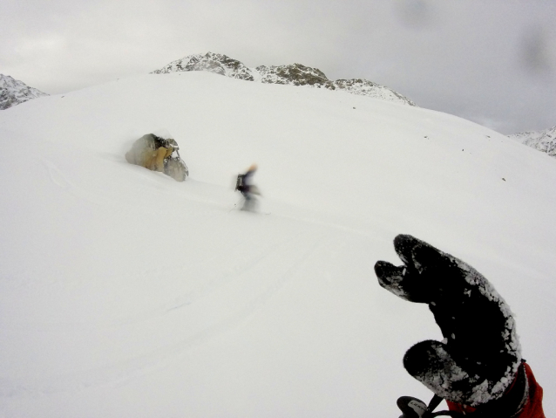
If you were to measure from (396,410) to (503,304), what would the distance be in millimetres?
1967

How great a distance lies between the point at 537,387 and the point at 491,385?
0.25m

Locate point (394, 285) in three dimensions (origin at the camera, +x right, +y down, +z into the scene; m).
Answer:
(0.42, 0.27, 0.92)

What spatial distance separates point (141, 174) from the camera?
862 cm

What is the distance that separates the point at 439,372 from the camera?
2.65 ft

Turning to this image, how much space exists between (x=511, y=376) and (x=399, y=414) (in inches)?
77.7

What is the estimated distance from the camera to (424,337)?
2.90m

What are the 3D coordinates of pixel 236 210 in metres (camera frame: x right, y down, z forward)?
(-1.12, 0.05, 6.93)

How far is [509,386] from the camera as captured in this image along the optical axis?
0.80m

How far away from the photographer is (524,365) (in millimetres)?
878

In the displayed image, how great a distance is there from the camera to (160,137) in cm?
991

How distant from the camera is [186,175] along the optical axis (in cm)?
992

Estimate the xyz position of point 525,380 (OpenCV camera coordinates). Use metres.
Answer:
(0.79, 0.54, 0.82)

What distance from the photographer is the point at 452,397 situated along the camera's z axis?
811mm

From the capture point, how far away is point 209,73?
76.7ft

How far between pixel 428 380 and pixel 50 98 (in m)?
29.0
